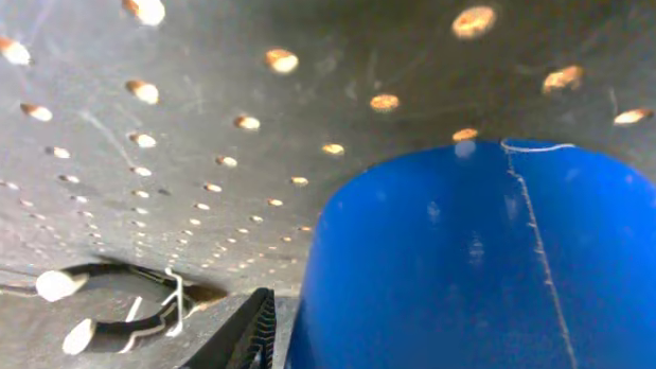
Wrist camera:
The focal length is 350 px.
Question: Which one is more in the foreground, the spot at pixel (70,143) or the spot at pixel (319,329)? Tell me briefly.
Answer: The spot at pixel (319,329), by the look of it.

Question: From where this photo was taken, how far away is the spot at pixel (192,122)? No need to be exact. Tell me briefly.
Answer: 8 cm from the camera.

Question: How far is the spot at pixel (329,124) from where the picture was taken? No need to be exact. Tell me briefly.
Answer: About 8 cm.

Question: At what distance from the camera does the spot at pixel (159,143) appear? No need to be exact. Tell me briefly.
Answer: Roughly 9 cm.

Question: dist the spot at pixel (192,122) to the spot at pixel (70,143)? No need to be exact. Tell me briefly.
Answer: roughly 4 cm

